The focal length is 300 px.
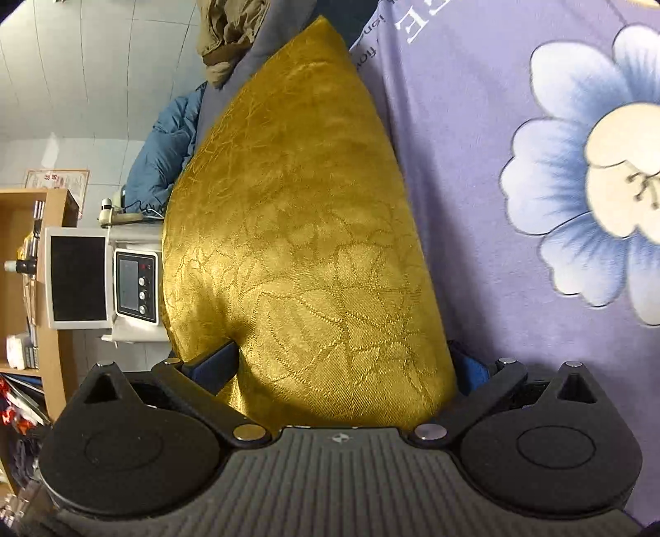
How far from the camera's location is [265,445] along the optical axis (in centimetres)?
5.5

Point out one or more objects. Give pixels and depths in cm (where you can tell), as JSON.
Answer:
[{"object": "bedsheet", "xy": [515, 103], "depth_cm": 11.3}, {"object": "wooden shelf", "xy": [10, 224]}]

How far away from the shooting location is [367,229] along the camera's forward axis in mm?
122

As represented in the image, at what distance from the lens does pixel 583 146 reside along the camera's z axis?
0.290ft

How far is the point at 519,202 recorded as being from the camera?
0.387ft

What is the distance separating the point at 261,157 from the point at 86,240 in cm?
104.3

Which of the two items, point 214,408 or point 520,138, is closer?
point 214,408

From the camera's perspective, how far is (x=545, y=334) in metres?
0.106

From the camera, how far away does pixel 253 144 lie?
0.506 ft

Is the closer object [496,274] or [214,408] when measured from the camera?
[214,408]

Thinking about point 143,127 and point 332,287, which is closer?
point 332,287

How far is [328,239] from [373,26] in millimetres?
213

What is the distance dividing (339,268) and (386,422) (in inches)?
2.29

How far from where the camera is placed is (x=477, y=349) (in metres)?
0.135

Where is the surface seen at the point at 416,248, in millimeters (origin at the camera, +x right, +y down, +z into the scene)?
(30, -9, 119)

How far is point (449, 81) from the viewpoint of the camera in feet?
0.473

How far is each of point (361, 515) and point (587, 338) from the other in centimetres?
10.9

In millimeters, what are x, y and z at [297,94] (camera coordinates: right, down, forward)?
(-25, -103, 158)
